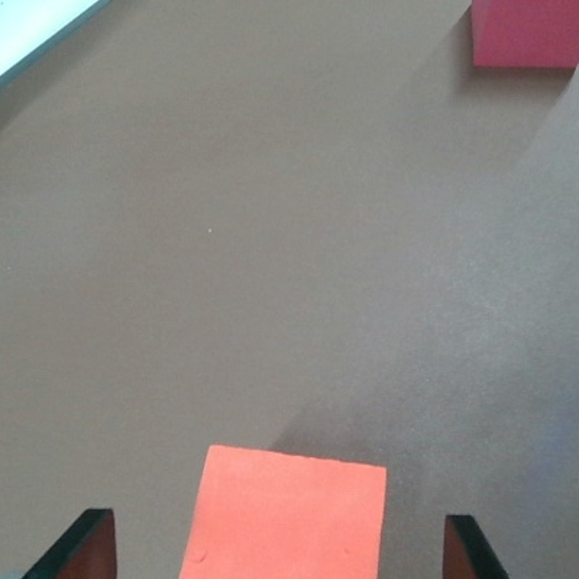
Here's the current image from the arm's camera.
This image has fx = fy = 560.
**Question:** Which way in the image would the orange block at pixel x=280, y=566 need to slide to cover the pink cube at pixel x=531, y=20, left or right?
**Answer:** right

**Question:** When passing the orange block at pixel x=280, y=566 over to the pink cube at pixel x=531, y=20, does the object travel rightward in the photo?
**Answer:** yes

